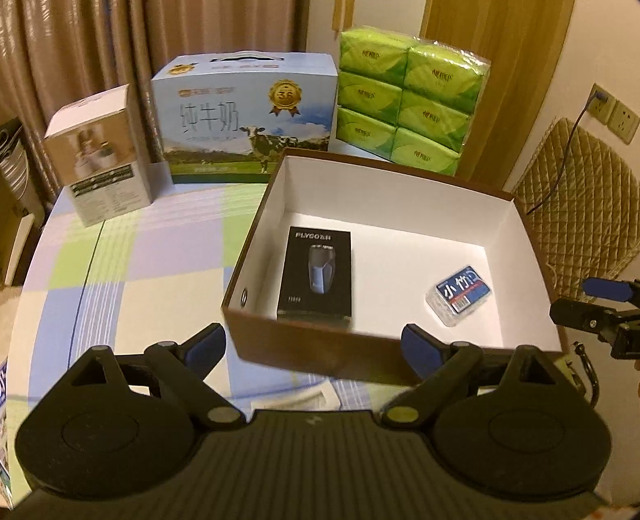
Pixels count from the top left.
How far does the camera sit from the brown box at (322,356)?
approximately 0.267 m

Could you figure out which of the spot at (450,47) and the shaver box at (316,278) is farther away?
the spot at (450,47)

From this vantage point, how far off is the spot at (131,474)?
approximately 0.037 m

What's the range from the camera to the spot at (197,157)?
approximately 0.452 m

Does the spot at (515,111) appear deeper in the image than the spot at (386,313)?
yes

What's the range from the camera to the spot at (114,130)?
approximately 0.326 m

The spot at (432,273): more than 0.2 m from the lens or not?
yes

